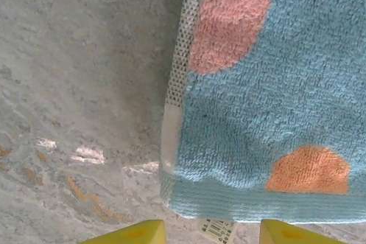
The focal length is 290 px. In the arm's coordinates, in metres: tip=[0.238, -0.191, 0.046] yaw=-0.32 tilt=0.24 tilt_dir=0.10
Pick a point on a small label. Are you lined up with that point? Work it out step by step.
Small label: pixel (217, 230)
Spot straight below the gripper: (199, 197)
Error right in the picture ~ 0.009 m
Error up in the picture ~ -0.025 m
Picture right, in the arm's axes = (cos(yaw), sin(yaw)) = (cos(-0.32), sin(-0.32)) = (0.949, -0.315)
Picture up, in the arm's axes = (-sin(yaw), cos(yaw)) = (0.315, 0.949)
Move = error right * picture right + error up * picture up = 0.009 * (0.949, -0.315) + (-0.025) * (0.315, 0.949) = (0.001, -0.027) m
Target = tip + move = (0.238, -0.191) + (0.001, -0.027) = (0.239, -0.218) m
Distance to move = sqrt(0.001**2 + (-0.027)**2) = 0.027 m
Lined up (within 0.02 m)? 0.027 >= 0.02, so no
